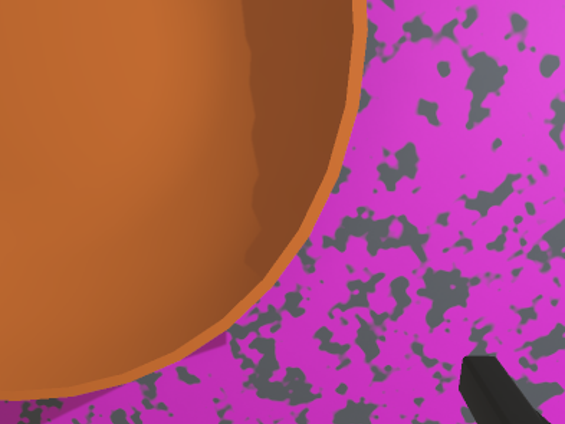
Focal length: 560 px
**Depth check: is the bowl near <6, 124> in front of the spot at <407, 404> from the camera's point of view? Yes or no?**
Yes.

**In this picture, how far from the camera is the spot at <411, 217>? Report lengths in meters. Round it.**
Approximately 0.17 meters.

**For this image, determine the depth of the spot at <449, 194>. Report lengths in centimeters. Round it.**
Its depth is about 17 centimeters.

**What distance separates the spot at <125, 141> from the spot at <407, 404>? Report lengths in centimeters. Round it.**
My estimate is 13 centimeters.

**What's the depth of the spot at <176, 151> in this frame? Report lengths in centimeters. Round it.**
Depth: 16 centimeters.

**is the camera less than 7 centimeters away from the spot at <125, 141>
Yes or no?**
No.

